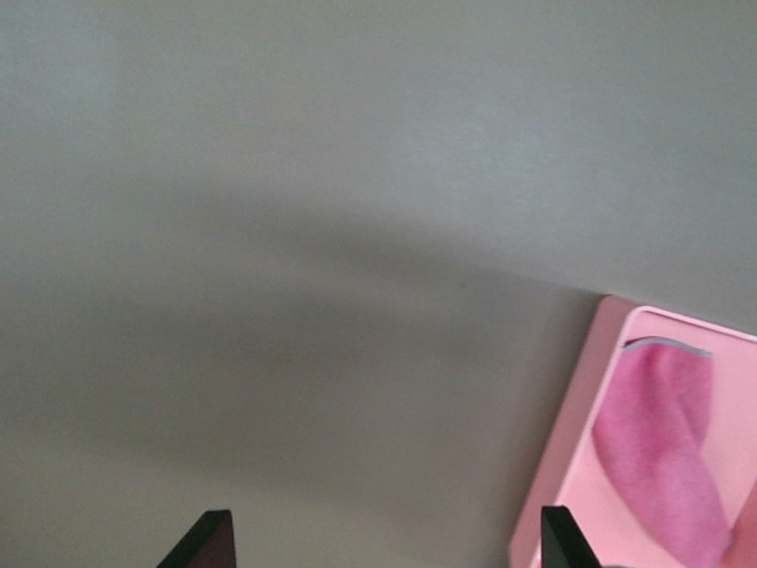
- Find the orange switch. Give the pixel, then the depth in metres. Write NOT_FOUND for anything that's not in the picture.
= NOT_FOUND
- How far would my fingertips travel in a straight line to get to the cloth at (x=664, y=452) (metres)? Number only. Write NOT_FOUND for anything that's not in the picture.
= 0.424
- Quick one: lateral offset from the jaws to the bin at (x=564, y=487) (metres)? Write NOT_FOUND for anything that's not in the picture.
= right 0.134
